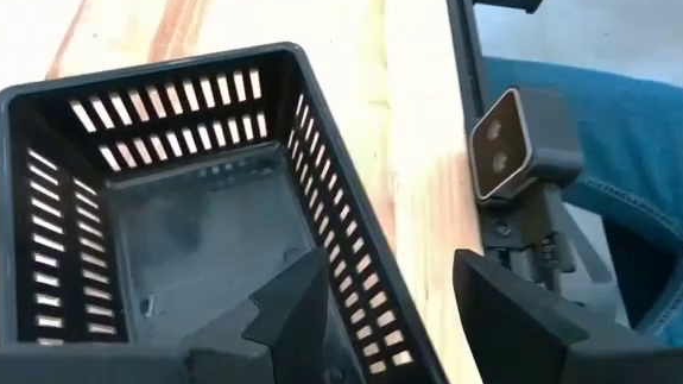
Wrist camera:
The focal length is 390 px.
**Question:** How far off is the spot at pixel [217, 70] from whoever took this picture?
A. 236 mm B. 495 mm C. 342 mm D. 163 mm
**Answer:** D. 163 mm

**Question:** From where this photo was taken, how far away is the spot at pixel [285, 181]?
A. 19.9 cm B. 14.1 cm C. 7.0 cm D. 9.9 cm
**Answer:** A. 19.9 cm

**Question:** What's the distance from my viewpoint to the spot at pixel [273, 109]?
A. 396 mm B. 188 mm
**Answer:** B. 188 mm

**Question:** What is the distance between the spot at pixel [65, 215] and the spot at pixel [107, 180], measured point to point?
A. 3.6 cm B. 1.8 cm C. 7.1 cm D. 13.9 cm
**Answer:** A. 3.6 cm

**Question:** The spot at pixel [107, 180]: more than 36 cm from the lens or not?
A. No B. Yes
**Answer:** A. No

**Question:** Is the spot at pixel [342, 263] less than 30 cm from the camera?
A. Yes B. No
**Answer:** A. Yes

